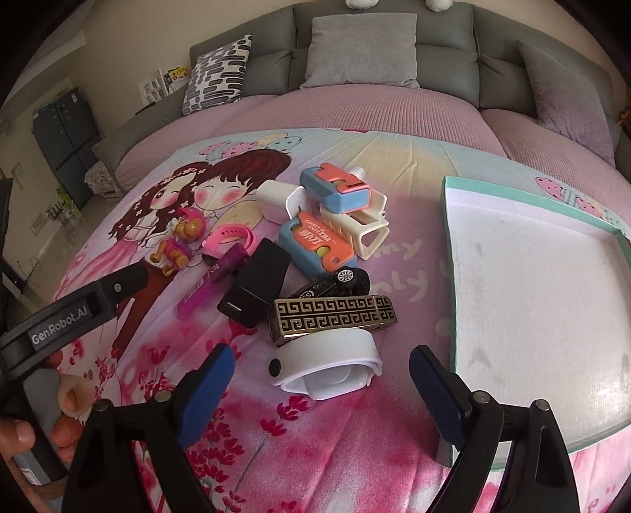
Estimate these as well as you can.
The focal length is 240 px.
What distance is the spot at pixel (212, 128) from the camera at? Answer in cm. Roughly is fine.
63
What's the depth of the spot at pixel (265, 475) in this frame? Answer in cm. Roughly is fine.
10
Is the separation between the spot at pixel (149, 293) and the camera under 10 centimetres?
no
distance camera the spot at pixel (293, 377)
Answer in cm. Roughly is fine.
11
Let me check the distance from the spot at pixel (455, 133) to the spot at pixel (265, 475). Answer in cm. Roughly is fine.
53
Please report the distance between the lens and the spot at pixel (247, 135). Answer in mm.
413
